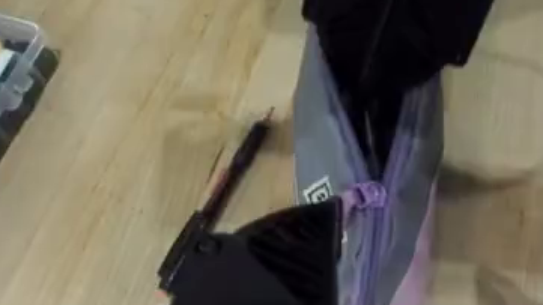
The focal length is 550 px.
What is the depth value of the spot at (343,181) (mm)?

I'd say 280 mm.

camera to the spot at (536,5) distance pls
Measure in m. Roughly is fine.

Maybe 0.42 m.

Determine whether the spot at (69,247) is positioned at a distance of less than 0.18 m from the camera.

no

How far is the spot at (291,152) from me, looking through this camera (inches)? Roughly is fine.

It's about 15 in away.

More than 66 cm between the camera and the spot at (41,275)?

no

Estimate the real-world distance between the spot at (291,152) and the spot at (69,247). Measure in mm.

approx 154 mm

